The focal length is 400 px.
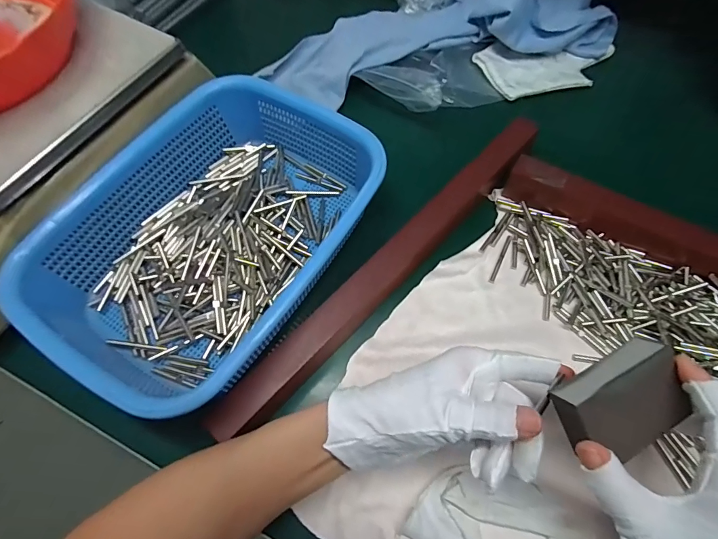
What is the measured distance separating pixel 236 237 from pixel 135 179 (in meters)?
0.10

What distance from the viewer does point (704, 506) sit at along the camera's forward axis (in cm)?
19.3

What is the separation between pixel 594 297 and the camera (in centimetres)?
34.3

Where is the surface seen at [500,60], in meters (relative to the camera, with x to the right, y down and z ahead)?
(0.169, -0.248, 0.479)

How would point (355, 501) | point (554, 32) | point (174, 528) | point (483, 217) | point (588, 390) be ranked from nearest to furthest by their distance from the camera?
1. point (588, 390)
2. point (174, 528)
3. point (355, 501)
4. point (483, 217)
5. point (554, 32)

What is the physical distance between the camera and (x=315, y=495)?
296 mm

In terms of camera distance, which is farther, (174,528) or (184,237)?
(184,237)

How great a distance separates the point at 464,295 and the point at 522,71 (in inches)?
11.66

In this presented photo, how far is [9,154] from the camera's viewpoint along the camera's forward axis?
0.31 meters

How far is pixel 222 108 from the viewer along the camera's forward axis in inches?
16.25

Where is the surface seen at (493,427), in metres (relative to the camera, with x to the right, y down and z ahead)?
(0.075, 0.088, 0.219)

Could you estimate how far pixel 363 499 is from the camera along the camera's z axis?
295 millimetres

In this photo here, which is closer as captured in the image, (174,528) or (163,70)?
(174,528)

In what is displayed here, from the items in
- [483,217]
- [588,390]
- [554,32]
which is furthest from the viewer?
[554,32]

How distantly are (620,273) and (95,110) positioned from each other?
46.0cm

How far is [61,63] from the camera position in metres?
0.35

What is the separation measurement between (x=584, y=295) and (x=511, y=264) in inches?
2.64

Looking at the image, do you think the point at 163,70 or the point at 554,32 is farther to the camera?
the point at 554,32

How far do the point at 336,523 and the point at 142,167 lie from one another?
339mm

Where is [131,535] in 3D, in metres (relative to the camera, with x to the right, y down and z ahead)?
(-0.139, 0.165, 0.252)

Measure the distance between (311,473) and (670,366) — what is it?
0.735 ft

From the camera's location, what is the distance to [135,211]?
1.275 feet

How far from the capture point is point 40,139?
318 millimetres
